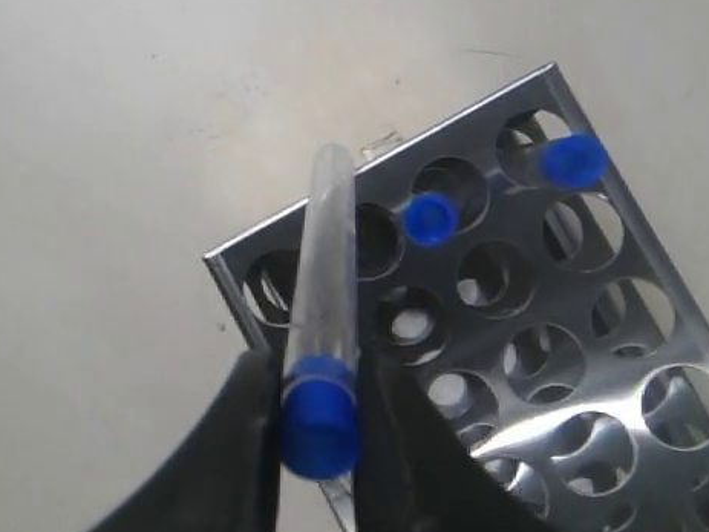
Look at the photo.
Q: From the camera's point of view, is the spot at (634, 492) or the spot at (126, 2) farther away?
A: spot at (126, 2)
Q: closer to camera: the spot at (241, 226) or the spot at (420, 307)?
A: spot at (420, 307)
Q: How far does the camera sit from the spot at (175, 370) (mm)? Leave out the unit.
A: 292
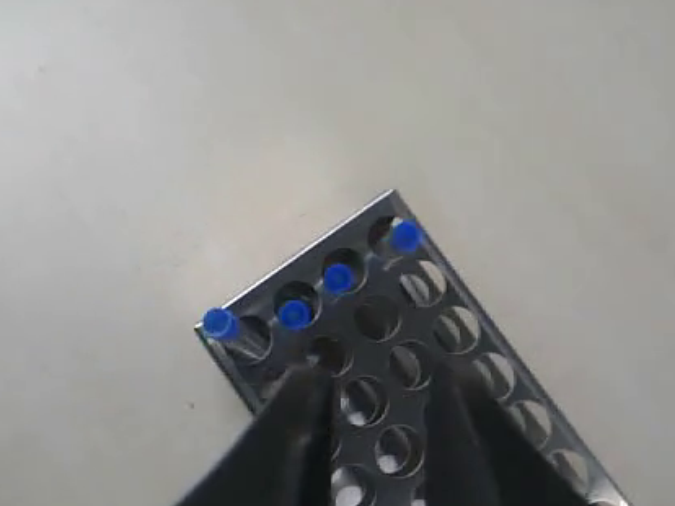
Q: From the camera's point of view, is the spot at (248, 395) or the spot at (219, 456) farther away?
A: spot at (219, 456)
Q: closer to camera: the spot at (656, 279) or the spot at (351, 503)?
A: spot at (351, 503)
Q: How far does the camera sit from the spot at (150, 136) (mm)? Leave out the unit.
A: 452
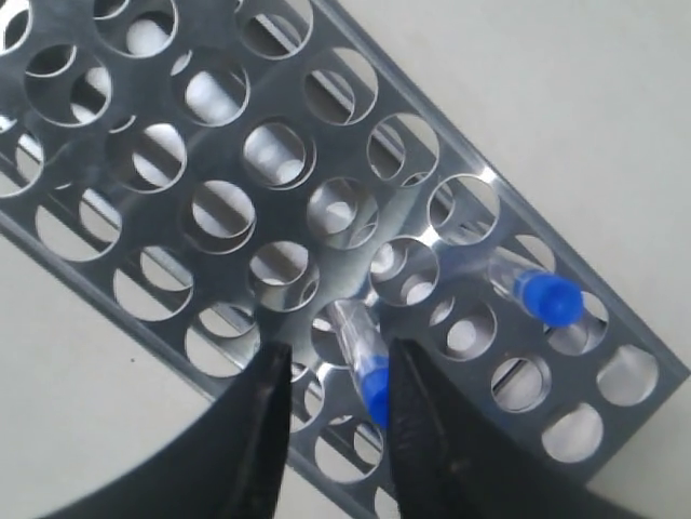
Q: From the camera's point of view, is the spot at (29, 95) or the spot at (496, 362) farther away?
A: spot at (496, 362)
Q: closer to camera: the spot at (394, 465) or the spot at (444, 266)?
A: spot at (394, 465)
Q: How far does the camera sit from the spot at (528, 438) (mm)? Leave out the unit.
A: 175
